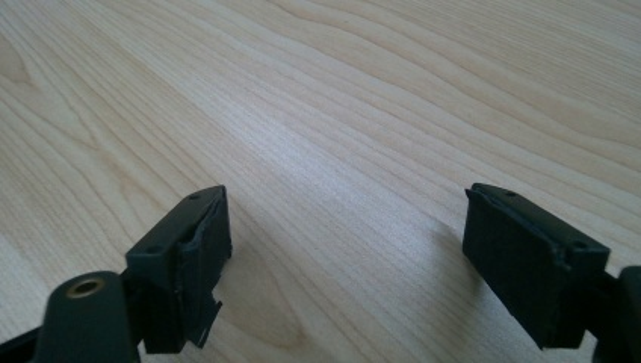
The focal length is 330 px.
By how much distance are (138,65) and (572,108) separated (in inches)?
7.23

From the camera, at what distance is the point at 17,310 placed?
0.094 metres

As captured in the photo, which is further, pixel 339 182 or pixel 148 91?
pixel 148 91

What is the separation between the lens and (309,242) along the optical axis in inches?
4.10

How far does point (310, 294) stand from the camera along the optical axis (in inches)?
3.79

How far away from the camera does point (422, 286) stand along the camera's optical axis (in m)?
0.098

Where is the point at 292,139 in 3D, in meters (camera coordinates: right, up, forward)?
(-0.010, 0.016, 0.124)

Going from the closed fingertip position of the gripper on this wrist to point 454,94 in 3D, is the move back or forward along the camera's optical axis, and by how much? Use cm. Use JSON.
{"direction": "forward", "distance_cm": 2.3}

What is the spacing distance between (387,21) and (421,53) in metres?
0.026

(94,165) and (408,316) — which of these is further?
(94,165)

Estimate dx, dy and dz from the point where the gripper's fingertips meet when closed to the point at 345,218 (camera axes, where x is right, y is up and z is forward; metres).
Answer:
(0.000, -0.006, -0.004)

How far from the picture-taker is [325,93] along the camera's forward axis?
0.445 ft

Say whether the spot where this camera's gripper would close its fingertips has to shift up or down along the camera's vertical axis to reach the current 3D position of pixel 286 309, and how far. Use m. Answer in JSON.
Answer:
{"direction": "down", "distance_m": 0.030}

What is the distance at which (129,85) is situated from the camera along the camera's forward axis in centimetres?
13.8

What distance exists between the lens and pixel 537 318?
6.4 centimetres

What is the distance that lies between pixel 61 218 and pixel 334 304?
0.094m

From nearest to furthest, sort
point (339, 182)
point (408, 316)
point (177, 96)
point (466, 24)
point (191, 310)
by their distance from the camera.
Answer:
point (191, 310)
point (408, 316)
point (339, 182)
point (177, 96)
point (466, 24)

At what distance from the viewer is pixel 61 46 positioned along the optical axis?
0.151m

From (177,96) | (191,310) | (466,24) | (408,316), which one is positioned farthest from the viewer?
(466,24)

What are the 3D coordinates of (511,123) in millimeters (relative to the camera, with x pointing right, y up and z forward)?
(75, 23, 128)

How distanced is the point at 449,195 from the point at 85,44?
17.2 cm

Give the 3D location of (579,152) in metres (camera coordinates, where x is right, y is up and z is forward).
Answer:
(0.096, 0.011, 0.121)

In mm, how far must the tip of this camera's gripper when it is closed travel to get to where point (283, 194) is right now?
21

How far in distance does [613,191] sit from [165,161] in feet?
0.519

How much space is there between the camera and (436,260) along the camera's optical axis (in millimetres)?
101

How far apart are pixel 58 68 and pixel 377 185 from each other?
0.482ft

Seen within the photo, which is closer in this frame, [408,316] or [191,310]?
[191,310]
